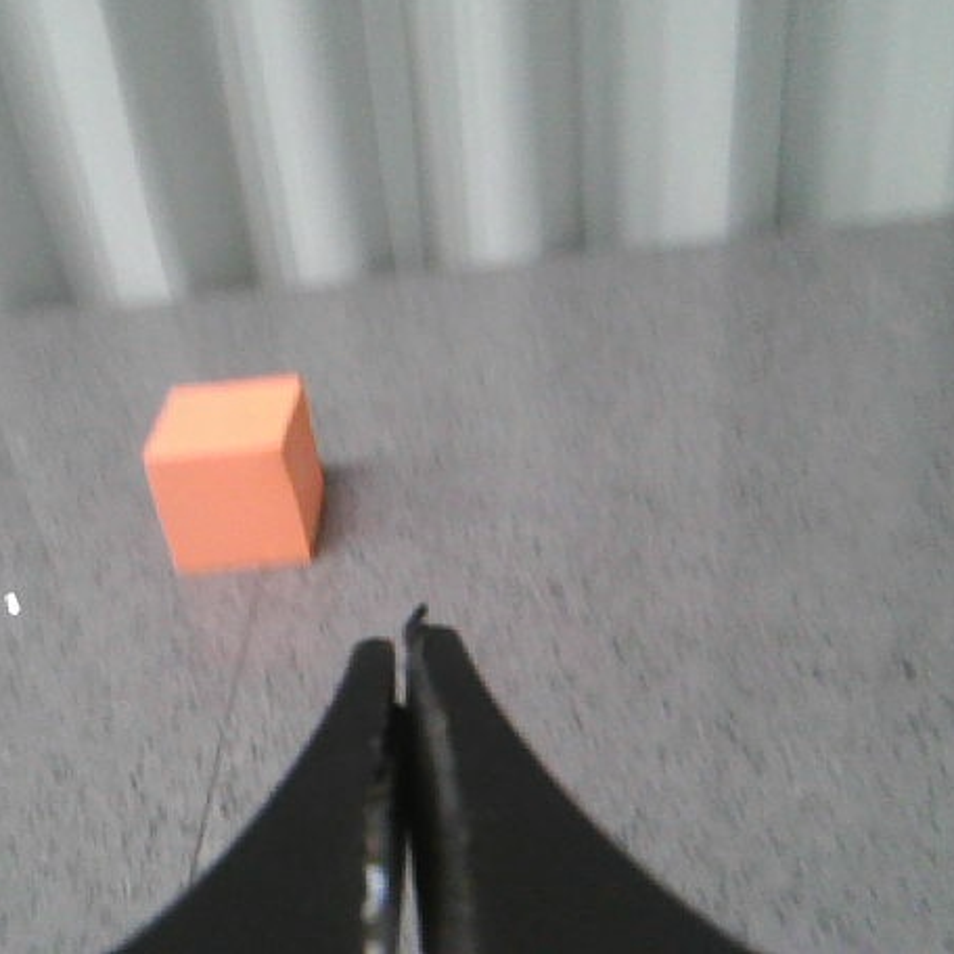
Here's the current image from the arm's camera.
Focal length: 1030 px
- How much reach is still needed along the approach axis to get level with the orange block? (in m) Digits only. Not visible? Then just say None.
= 0.292
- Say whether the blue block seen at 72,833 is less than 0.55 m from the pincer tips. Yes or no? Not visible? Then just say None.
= None
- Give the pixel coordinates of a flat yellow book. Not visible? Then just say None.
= None
